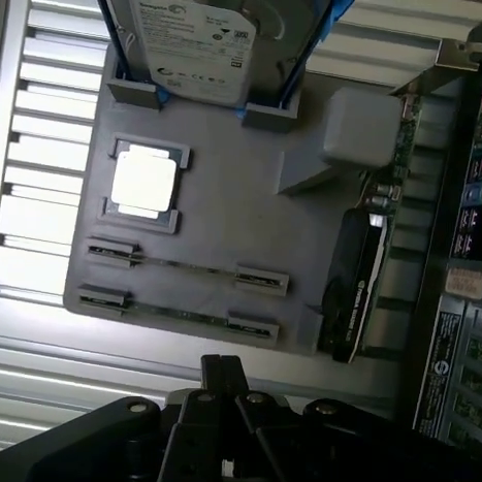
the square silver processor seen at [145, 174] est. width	0.043 m
